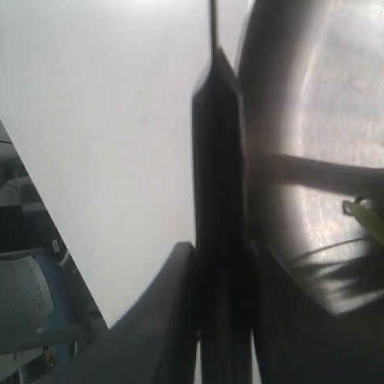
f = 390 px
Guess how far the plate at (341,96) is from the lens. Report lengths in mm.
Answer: 131 mm
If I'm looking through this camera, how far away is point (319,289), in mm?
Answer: 151 mm
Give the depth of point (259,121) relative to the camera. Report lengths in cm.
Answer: 16.3 cm
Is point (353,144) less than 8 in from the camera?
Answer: yes
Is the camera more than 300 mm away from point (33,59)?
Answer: yes
